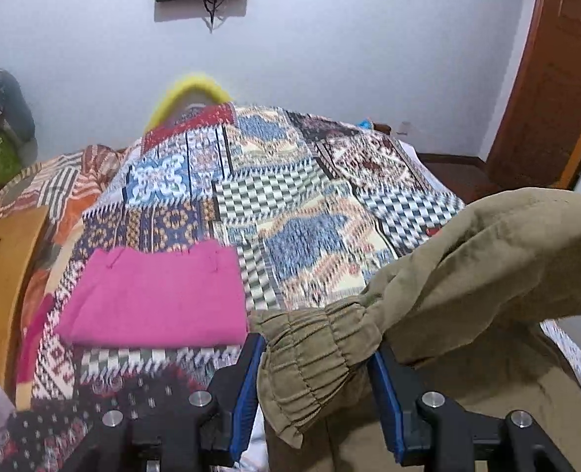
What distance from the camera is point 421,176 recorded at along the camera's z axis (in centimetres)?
58.0

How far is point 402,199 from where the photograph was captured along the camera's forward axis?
0.475 metres

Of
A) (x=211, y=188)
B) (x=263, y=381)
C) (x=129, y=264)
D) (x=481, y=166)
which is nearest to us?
(x=263, y=381)

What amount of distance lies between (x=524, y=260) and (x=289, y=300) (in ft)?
0.912

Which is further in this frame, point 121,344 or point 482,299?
point 121,344

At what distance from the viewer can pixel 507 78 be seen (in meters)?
1.562

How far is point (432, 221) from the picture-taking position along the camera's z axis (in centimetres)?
45.4

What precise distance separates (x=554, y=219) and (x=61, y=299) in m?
0.502

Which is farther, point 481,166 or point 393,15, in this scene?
point 481,166

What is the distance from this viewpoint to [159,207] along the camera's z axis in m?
0.490

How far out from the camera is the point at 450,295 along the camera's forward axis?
0.099 metres

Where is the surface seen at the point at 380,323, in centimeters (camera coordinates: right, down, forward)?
(3.1, 3.0, 9.9)

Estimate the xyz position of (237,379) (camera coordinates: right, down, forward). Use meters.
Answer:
(-0.017, 0.042, 0.082)

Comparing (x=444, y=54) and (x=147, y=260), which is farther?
(x=444, y=54)

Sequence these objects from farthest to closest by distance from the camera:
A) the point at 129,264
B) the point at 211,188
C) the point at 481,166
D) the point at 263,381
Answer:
1. the point at 481,166
2. the point at 211,188
3. the point at 129,264
4. the point at 263,381

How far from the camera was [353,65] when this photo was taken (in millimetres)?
1387

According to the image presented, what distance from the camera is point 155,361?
27.9cm

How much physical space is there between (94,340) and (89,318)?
2.6cm

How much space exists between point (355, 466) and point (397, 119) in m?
1.861

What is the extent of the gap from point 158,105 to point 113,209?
0.984 metres

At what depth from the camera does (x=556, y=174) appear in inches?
52.38

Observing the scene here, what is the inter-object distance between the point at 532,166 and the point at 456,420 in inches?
87.11

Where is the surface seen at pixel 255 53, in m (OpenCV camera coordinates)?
(-0.178, -0.856, 1.227)
